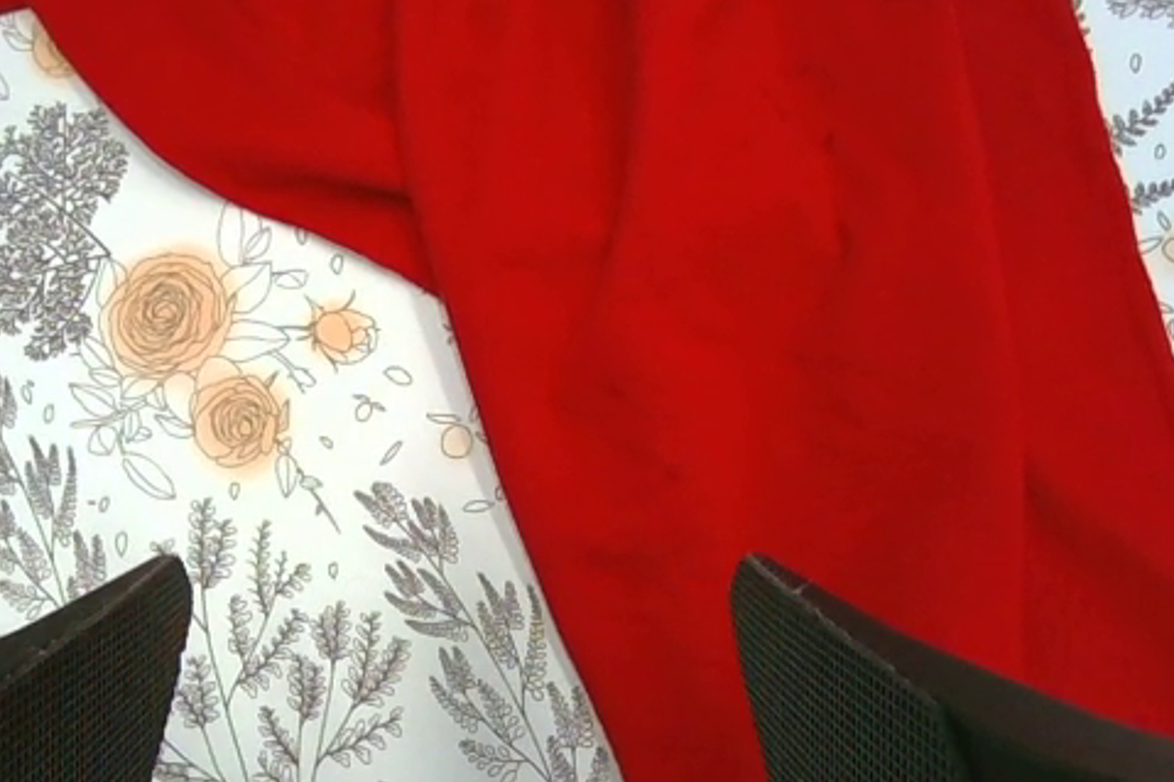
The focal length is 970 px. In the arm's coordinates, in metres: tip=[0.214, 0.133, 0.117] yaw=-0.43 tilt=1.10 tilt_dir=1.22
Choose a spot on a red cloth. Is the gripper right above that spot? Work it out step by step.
Red cloth: at (729, 138)
Going straight down, the gripper lands at: (529, 618)
Error right in the picture: about 0.055 m
Error up in the picture: about 0.119 m
Picture right, in the arm's axes = (cos(yaw), sin(yaw)) = (cos(-0.43), sin(-0.43)) = (0.909, -0.417)
Picture up, in the arm's axes = (-sin(yaw), cos(yaw)) = (0.417, 0.909)
Move = error right * picture right + error up * picture up = 0.055 * (0.909, -0.417) + 0.119 * (0.417, 0.909) = (0.100, 0.085) m
Target = tip + move = (0.214, 0.133) + (0.100, 0.085) = (0.314, 0.218) m
Distance to move = sqrt(0.100^2 + 0.085^2) = 0.131 m
Lined up (within 0.02 m)? 0.131 >= 0.02, so no
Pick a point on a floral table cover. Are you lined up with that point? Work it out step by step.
Floral table cover: at (104, 368)
Going straight down, the gripper lands at: (529, 618)
Error right in the picture: about -0.127 m
Error up in the picture: about 0.075 m
Picture right, in the arm's axes = (cos(yaw), sin(yaw)) = (cos(-0.43), sin(-0.43)) = (0.909, -0.417)
Picture up, in the arm's axes = (-sin(yaw), cos(yaw)) = (0.417, 0.909)
Move = error right * picture right + error up * picture up = -0.127 * (0.909, -0.417) + 0.075 * (0.417, 0.909) = (-0.084, 0.121) m
Target = tip + move = (0.214, 0.133) + (-0.084, 0.121) = (0.130, 0.254) m
Distance to move = sqrt((-0.084)^2 + 0.121^2) = 0.147 m
Lined up (within 0.02 m)? 0.147 >= 0.02, so no
